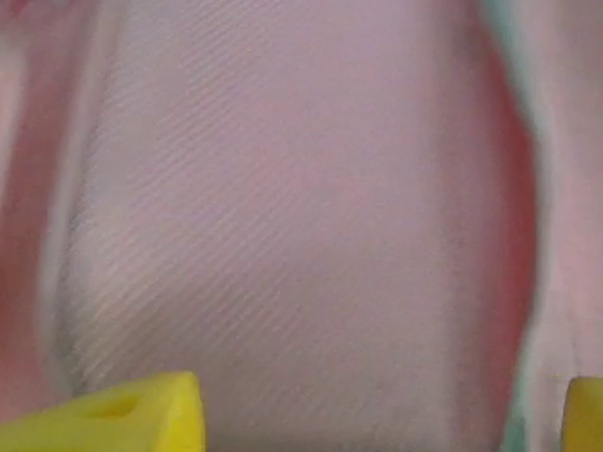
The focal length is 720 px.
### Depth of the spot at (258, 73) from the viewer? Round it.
Depth: 7 inches.

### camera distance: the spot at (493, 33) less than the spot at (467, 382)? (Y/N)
N

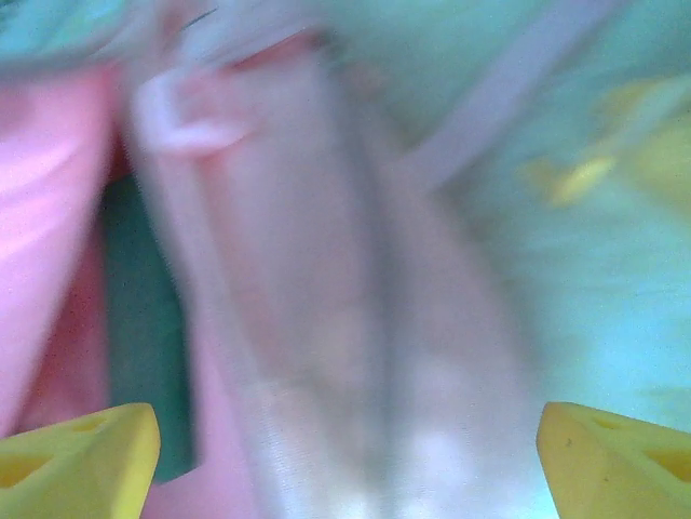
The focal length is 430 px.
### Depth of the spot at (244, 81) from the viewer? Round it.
Depth: 8 inches.

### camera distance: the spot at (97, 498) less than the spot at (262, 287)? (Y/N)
Y

